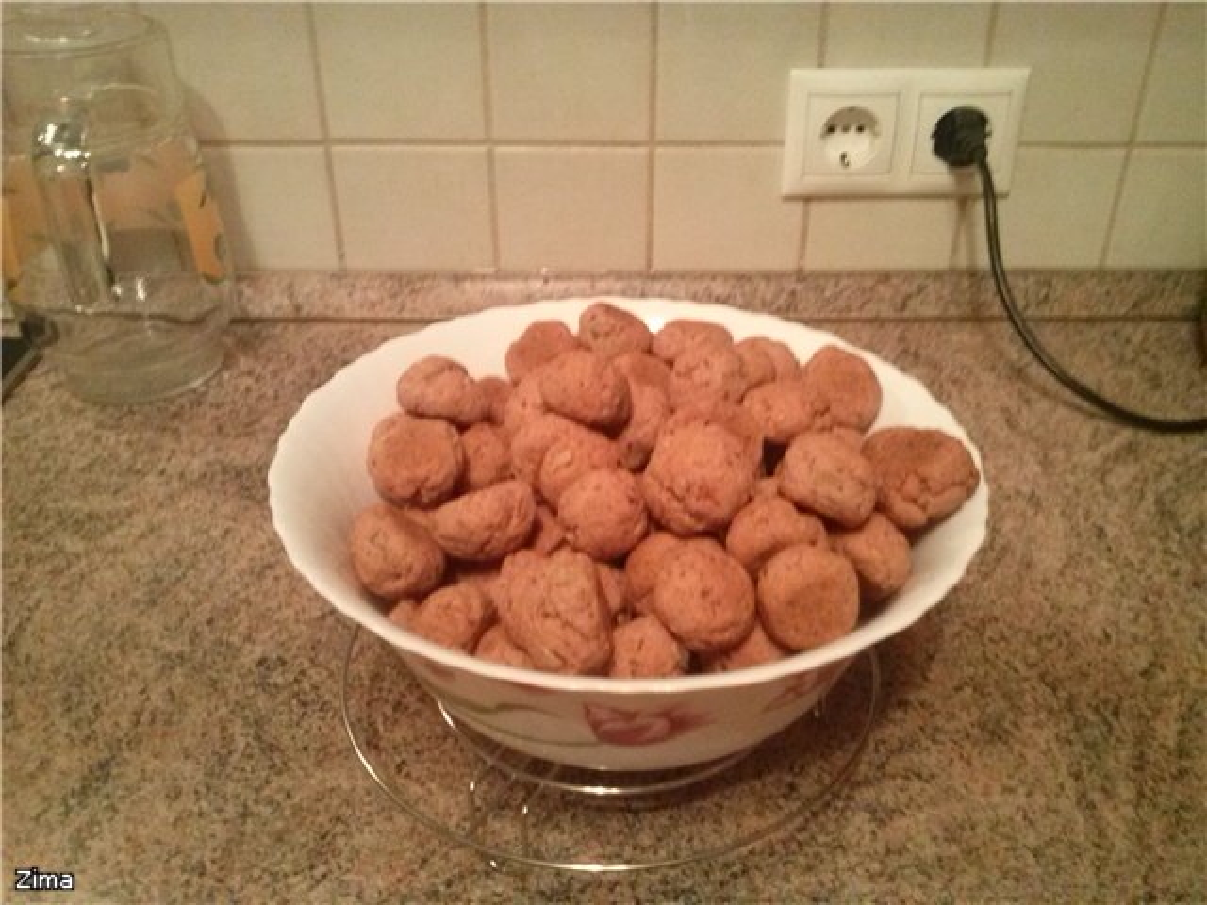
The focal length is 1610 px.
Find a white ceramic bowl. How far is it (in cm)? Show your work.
Location: (562, 700)
Edge pixels: (268, 485), (896, 632)
Size in pixels = √((896 - 268)² + (632 - 485)²) = 645 px
True size ≈ 23.4 cm
Depth = focal length × true size / size in pixels = 1610 × 23.4 / 645 = 58.4 cm
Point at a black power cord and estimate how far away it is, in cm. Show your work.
Location: (974, 149)
Edge pixels: (940, 119), (1147, 428)
Size in pixels = √((1147 - 940)² + (428 - 119)²) = 372 px
True size ≈ 19.4 cm
Depth = focal length × true size / size in pixels = 1610 × 19.4 / 372 = 84.0 cm
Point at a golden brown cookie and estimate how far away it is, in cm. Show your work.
Location: (557, 611)
Edge pixels: (517, 553), (596, 672)
Size in pixels = √((596 - 517)² + (672 - 553)²) = 143 px
True size ≈ 5.1 cm
Depth = focal length × true size / size in pixels = 1610 × 5.1 / 143 = 57.4 cm
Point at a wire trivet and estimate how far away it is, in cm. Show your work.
Location: (593, 798)
Edge pixels: (363, 764), (834, 790)
Size in pixels = √((834 - 363)² + (790 - 764)²) = 472 px
True size ≈ 18.5 cm
Depth = focal length × true size / size in pixels = 1610 × 18.5 / 472 = 63.1 cm
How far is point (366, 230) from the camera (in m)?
0.899
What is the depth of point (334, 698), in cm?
67.0
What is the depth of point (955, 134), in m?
0.836
